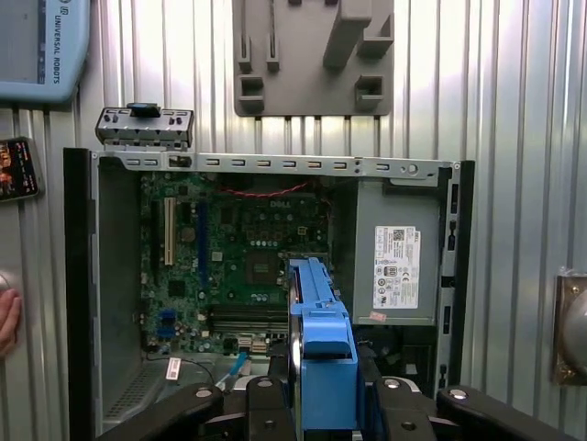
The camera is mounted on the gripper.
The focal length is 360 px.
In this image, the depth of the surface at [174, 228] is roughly 46.4 cm.
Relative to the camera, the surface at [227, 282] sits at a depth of 47.7 cm.
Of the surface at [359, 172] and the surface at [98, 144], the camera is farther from the surface at [98, 144].
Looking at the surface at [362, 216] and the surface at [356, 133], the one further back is the surface at [356, 133].
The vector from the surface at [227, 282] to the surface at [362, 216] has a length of 22.4 cm.
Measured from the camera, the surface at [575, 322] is 48.7 cm away.
